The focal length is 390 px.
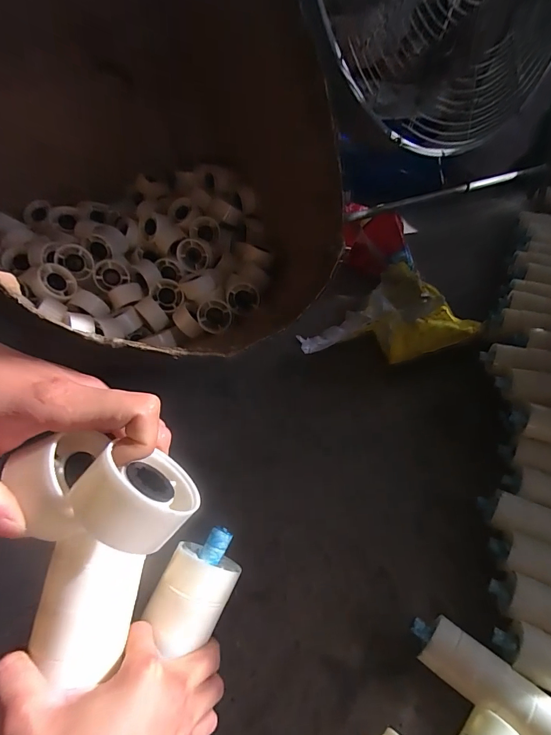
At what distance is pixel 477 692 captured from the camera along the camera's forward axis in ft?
1.218

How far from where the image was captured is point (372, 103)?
95.8 centimetres

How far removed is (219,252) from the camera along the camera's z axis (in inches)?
33.20

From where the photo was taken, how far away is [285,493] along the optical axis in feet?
2.018

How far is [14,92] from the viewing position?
2.559 feet

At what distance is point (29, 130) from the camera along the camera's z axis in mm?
822

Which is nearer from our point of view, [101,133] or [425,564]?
[425,564]

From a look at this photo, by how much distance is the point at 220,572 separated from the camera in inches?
11.98

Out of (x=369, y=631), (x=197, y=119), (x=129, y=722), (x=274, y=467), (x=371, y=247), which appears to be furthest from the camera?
(x=371, y=247)

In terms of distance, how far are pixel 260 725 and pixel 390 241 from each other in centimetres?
103.8

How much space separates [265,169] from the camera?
2.808ft

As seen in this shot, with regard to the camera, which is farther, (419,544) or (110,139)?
(110,139)

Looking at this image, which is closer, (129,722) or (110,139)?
(129,722)

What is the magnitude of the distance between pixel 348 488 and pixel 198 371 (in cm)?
42.4

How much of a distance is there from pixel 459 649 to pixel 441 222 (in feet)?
4.402

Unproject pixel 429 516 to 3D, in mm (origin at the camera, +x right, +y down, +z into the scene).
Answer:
(244, 236, 556)

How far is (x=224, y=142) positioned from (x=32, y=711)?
86.6 centimetres

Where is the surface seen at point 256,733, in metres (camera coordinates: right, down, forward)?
(-0.022, 0.427, 0.399)

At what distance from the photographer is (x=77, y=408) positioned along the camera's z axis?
21.1cm

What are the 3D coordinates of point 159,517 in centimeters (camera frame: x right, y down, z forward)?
(-5.8, 7.9, 19.7)

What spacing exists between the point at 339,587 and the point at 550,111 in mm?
1693

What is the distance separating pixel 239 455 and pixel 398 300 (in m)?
0.592

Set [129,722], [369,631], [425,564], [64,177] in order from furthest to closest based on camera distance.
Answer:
[64,177]
[425,564]
[369,631]
[129,722]
